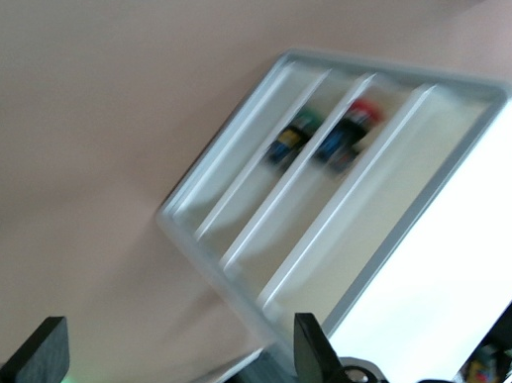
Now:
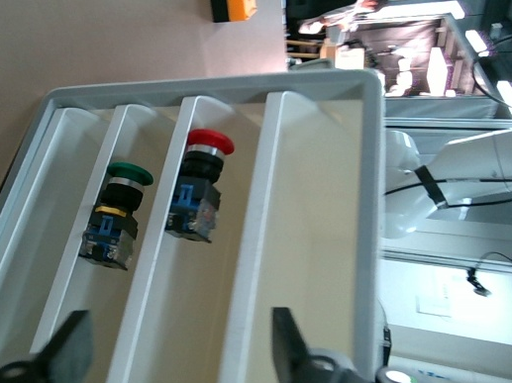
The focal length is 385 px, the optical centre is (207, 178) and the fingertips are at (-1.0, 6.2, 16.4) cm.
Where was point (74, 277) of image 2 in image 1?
[256, 171]
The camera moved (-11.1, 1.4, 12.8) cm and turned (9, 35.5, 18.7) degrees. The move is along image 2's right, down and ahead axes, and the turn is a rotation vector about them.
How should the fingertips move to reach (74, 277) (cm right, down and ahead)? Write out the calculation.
Match in image 1: (256, 171)
Lens distortion: small
Without the rotation = (256, 171) rotated by (-9, -35.5, -18.7) degrees = (9, 262)
Parallax in x = 9 − 74 = -65 px
Pixels from centre = 9 − 207 = -198 px
Depth = (focal length × move right − pixels from centre × move ahead) / parallax = (385 × (-11.1) − (-198) × 12.8) / (-65) = (-4273.5 − (-2534.4)) / (-65) = -1739.1 / (-65) = 26.8 cm
Right of the camera = (x − centre x) × depth / focal length = (74 − 207) × 26.8 / 385 = -9.3 cm
Down from the camera = (y − centre y) × depth / focal length = (277 − 178) × 26.8 / 385 = 6.9 cm
From the fingertips = (right, down, depth) − fingertips = (-9.3, 6.9, 26.8) − (-1.0, 6.2, 16.4) = (-8.3, 0.7, 10.4) cm
Between the fingers? no
